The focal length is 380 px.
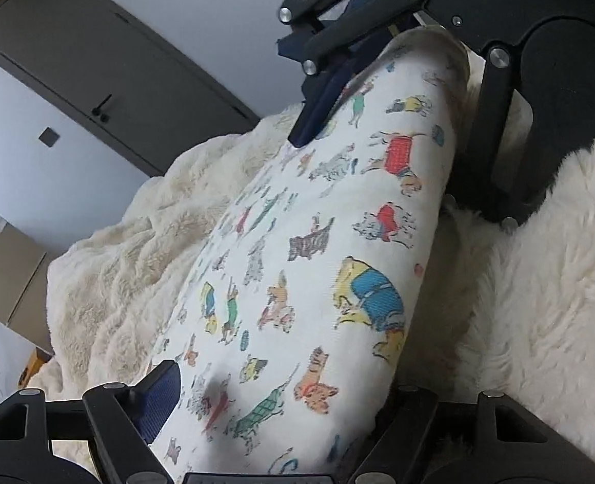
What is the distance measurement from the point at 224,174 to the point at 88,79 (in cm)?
196.9

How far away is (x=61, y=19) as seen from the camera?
5.803 ft

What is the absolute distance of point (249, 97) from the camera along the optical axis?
2412 millimetres

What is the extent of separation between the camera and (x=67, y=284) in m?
0.57

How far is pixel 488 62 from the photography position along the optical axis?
0.12 metres

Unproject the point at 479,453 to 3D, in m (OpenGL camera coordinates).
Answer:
(0.038, -0.041, -0.064)

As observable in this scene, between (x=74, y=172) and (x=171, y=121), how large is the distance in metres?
0.66

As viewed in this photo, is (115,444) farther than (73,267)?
No

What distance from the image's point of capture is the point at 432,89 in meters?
0.14

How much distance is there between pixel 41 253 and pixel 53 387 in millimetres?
738

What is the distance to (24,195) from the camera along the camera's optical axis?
1678 mm

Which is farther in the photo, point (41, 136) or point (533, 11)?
point (41, 136)

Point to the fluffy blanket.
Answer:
(581, 274)

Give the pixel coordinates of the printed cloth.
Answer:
[325, 263]

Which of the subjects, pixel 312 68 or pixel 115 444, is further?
pixel 312 68

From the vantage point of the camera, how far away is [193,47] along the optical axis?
2.17 meters

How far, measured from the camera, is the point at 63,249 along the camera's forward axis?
1791mm

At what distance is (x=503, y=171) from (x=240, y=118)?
8.204 ft

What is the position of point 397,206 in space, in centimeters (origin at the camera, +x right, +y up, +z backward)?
(3.2, 1.1, -12.0)
